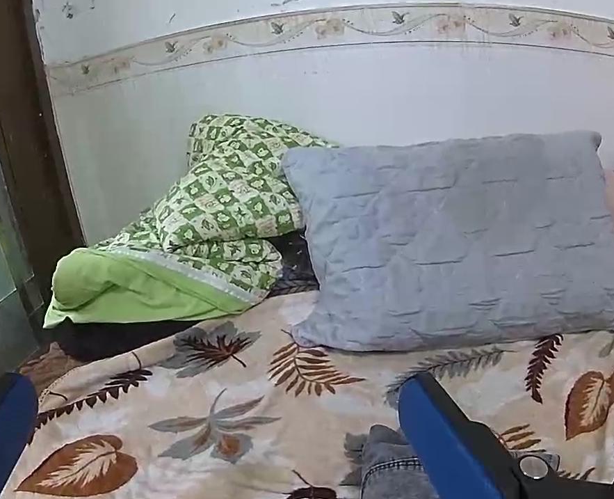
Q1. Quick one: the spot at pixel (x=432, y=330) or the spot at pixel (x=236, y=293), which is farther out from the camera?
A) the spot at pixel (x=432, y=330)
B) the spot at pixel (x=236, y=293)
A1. B

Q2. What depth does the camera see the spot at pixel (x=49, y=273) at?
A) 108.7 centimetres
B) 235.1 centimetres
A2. A

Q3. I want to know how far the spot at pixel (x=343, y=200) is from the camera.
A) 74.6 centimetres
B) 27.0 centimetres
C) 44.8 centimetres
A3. A

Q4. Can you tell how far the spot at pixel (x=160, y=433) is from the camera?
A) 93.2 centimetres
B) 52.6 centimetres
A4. B

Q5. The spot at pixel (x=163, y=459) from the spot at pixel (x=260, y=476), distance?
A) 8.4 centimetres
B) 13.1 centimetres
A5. B

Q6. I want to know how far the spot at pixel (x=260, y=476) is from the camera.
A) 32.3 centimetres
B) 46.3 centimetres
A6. B

